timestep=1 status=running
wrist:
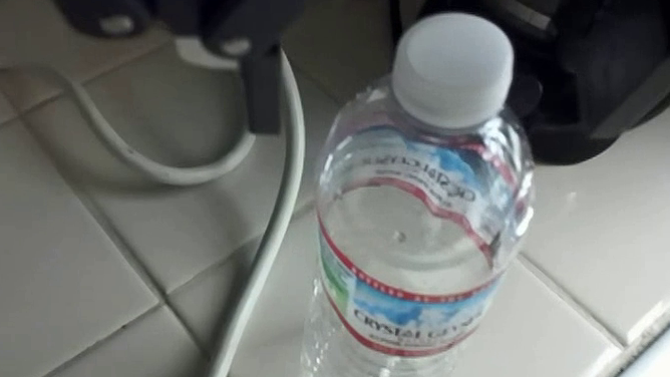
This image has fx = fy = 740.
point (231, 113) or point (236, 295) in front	Point (236, 295)
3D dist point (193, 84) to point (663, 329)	26.6 centimeters
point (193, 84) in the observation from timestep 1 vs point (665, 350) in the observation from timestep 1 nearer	Point (665, 350) in the observation from timestep 1
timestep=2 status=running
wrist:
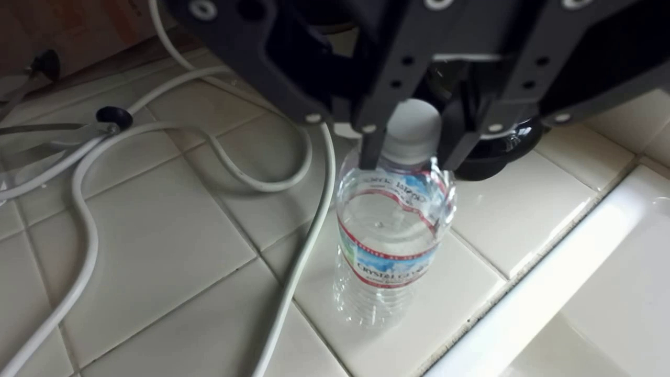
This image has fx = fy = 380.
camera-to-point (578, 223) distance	35.6 centimeters
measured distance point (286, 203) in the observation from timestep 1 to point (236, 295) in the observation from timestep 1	5.0 centimeters
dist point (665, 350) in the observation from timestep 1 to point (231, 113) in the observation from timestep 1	24.0 centimeters
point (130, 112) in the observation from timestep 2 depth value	41.1 centimeters
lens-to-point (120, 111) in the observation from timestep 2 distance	39.3 centimeters
